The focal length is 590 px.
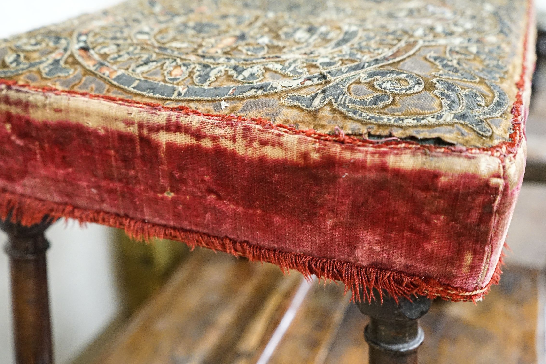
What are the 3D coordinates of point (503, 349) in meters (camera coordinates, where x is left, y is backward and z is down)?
(-0.38, -0.99, 0.28)

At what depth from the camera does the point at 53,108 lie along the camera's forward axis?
0.48 m

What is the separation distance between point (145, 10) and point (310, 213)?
419 mm

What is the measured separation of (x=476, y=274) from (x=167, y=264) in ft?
3.24

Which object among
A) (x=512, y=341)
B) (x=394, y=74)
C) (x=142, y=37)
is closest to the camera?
(x=394, y=74)

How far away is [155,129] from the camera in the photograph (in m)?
0.45

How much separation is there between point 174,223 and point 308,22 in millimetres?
299

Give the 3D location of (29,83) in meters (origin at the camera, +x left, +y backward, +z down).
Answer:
(0.21, -0.50, -0.08)

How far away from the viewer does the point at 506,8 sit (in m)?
0.74

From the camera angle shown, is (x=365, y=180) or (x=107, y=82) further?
(x=107, y=82)

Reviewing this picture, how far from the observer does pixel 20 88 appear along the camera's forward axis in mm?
494

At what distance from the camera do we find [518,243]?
155 centimetres

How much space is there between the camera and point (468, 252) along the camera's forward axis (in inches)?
15.7

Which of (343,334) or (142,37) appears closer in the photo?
(142,37)

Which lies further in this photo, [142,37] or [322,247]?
[142,37]

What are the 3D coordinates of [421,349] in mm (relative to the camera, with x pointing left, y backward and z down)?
(-252, -1004, 285)

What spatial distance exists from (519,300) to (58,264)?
847mm

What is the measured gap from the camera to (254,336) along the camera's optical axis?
3.37ft

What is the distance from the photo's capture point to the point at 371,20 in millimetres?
665

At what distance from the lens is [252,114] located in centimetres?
43

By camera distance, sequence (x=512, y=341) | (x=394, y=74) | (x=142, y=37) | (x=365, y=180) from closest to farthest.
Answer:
1. (x=365, y=180)
2. (x=394, y=74)
3. (x=142, y=37)
4. (x=512, y=341)

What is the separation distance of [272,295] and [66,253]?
1.34 feet

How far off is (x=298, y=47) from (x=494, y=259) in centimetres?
27
